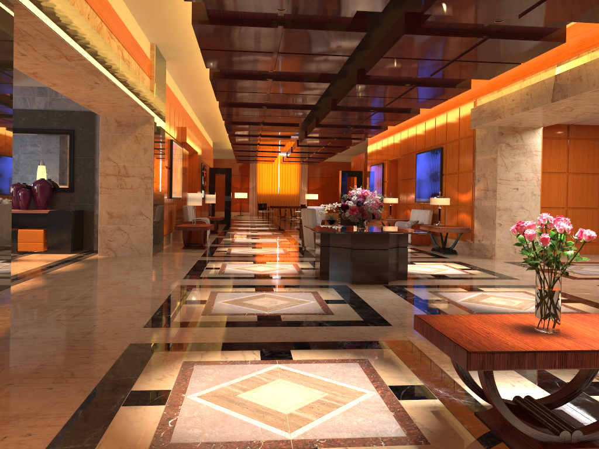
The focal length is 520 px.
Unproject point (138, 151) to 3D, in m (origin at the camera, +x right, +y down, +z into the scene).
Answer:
(-3.16, -1.02, 10.17)

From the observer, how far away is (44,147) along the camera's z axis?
11.0 metres

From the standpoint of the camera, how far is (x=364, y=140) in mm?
18250

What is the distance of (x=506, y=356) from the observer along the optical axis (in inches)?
88.6

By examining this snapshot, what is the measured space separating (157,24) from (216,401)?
7649mm

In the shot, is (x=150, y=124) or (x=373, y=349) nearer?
(x=373, y=349)

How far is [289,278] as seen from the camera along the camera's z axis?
25.1 ft

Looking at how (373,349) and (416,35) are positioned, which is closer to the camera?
(373,349)

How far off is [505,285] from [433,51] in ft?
11.4

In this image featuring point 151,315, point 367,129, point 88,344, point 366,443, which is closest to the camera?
point 366,443

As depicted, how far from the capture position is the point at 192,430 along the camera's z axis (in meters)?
2.62

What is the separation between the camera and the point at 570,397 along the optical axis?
2.82 metres

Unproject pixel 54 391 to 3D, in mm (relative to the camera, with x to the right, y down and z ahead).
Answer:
(-1469, 1127, 3103)

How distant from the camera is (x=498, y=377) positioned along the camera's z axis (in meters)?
3.50

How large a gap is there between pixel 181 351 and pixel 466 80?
7725mm

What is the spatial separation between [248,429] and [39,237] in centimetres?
906

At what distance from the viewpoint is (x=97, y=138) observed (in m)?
11.1

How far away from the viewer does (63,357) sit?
3765mm

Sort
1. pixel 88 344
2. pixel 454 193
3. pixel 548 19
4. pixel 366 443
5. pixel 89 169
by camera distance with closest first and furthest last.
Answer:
pixel 366 443
pixel 88 344
pixel 548 19
pixel 89 169
pixel 454 193

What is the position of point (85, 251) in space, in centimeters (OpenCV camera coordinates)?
(-452, 100, 1095)

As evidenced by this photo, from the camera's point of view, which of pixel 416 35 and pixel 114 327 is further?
pixel 416 35

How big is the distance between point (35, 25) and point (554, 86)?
23.5ft

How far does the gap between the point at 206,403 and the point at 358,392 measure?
922 mm
